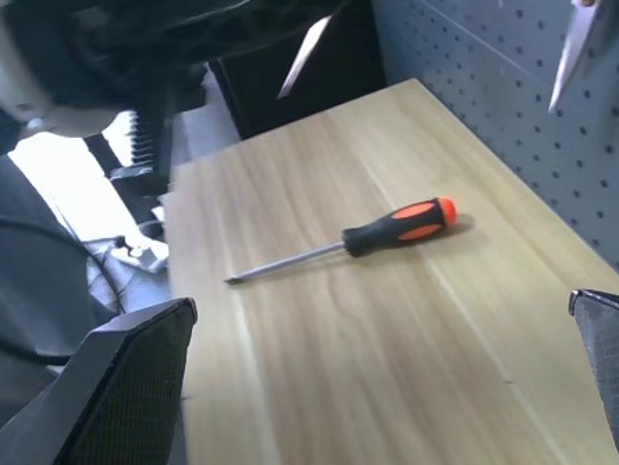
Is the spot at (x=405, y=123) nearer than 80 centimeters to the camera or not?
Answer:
Yes.
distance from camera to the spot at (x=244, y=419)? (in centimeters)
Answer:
33.3 centimeters.
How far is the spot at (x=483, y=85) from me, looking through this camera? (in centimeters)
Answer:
43.9 centimeters.
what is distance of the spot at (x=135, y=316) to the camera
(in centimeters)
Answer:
It's 8.9 centimeters away.
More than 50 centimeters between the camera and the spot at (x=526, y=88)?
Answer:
No.
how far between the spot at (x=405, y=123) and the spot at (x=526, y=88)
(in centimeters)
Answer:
Around 17.1 centimeters.
